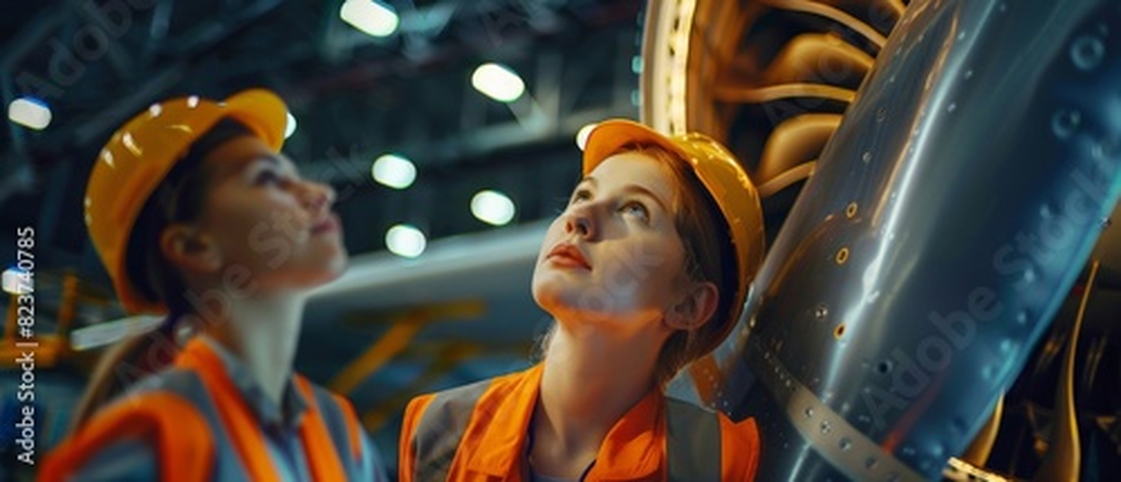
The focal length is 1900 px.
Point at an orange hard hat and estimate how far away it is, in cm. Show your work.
Position in the image: (714, 182)
Opposite edges: (610, 119), (763, 252)
Span in the image = √((763 − 610)² + (252 − 119)²) = 203 px
Actual span ≈ 24.0 cm
Depth = focal length × actual span / span in the image = 1900 × 24.0 / 203 = 224.6 cm
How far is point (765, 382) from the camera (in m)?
2.34
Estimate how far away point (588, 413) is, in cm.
220.6
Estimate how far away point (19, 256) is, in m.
1.91
